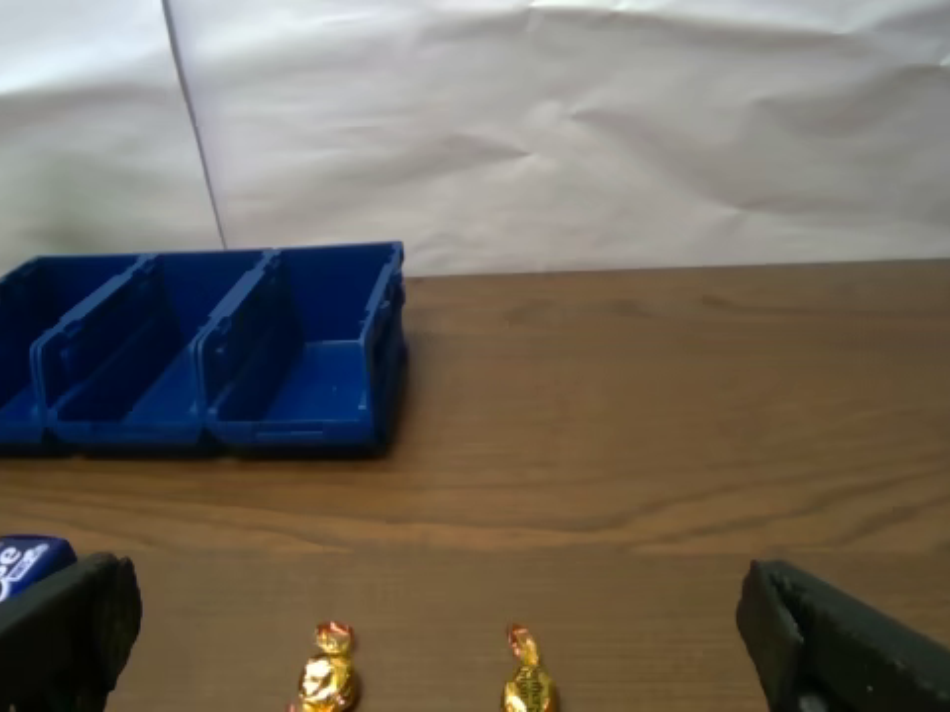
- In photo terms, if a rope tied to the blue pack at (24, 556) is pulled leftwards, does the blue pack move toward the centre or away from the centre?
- away from the centre
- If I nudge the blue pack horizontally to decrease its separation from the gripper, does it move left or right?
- right
